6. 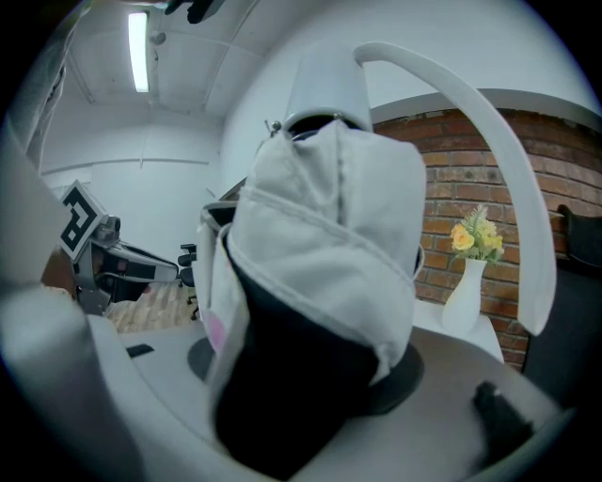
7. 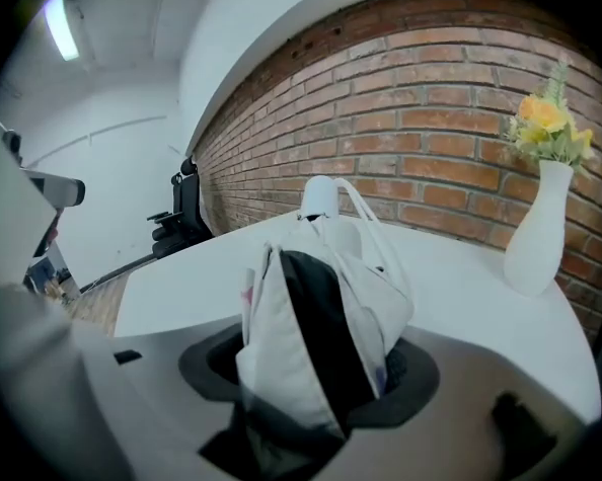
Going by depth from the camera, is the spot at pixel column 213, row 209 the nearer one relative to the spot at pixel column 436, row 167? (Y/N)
N

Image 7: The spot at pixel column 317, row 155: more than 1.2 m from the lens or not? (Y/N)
N

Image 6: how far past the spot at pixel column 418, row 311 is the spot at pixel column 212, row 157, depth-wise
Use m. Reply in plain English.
The difference in camera distance, the spot at pixel column 212, row 157 minus the spot at pixel column 418, row 311, is 1.90 m.

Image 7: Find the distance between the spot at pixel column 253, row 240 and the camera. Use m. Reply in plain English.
The depth of the spot at pixel column 253, row 240 is 0.37 m.

